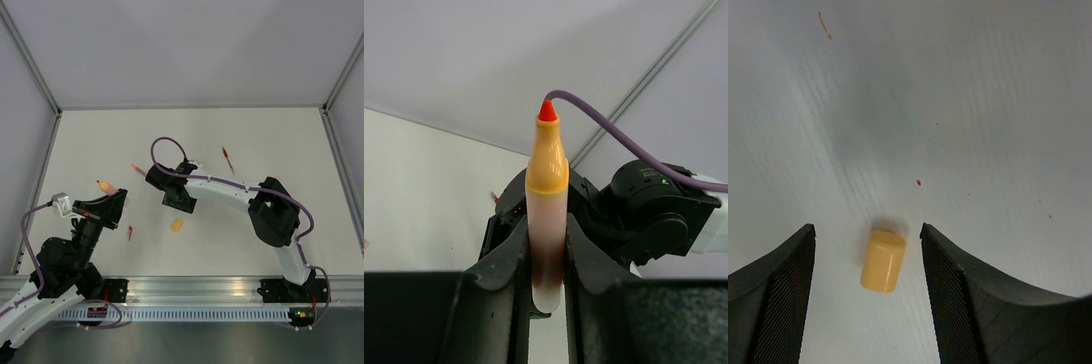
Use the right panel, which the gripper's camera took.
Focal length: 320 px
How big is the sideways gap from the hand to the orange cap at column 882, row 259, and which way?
0.009m to the right, roughly.
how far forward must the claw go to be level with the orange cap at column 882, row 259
0.011m along the approach axis.
